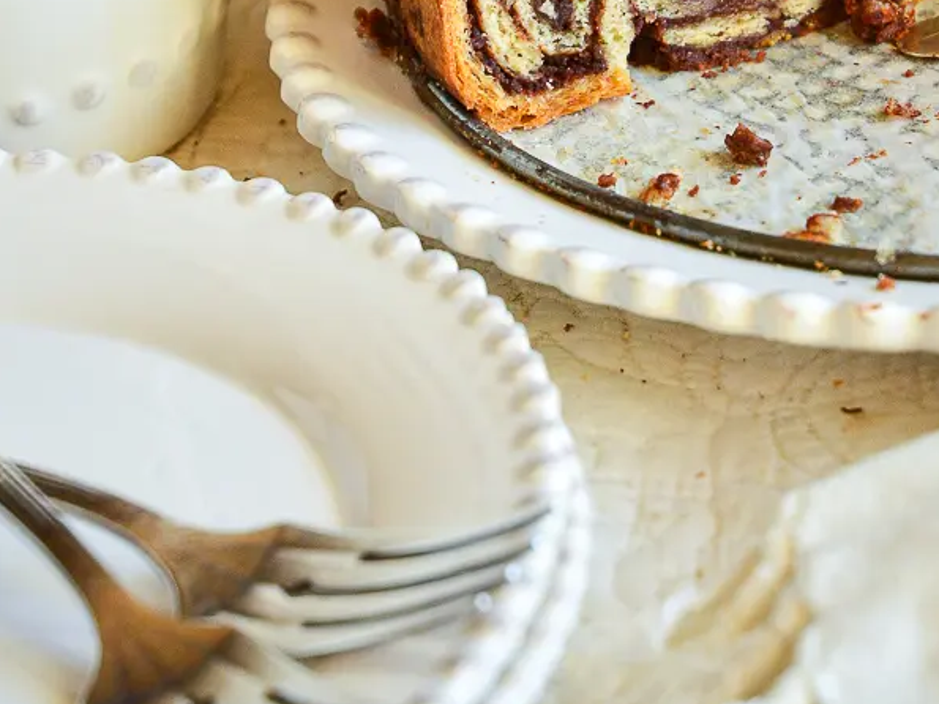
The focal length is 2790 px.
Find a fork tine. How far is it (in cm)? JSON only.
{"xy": [365, 600], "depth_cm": 39.7}
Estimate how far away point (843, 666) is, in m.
0.403
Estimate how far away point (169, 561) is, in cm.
41.2
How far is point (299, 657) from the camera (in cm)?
39.3
